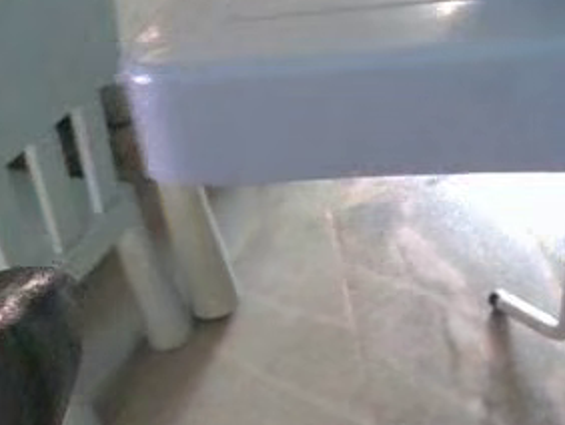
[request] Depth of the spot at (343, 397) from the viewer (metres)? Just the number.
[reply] 1.105
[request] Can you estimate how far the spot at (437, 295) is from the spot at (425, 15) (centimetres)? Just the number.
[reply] 101.1
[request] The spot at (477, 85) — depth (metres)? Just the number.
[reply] 0.238
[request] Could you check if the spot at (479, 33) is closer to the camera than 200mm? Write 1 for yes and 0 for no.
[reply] 0
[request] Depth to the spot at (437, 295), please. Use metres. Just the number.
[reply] 1.233
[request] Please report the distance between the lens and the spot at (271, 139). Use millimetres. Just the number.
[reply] 268
